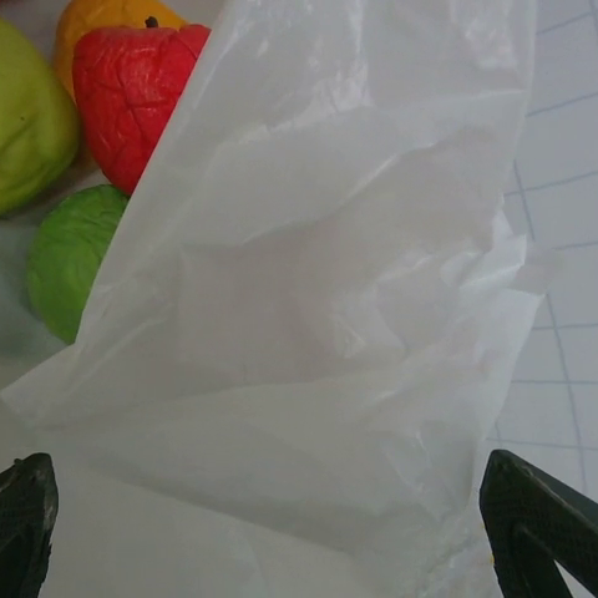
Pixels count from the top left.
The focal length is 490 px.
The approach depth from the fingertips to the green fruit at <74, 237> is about 9.3 centimeters.
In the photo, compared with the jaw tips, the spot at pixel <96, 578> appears lower.
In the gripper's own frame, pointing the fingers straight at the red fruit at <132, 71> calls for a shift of 4.4 centimeters to the left and 7.1 centimeters up.
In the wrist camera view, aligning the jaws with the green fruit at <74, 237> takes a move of 6.9 centimeters to the left and 1.8 centimeters up.
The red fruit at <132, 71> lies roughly 13.2 centimeters from the fingertips.
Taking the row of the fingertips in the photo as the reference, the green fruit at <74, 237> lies above it.
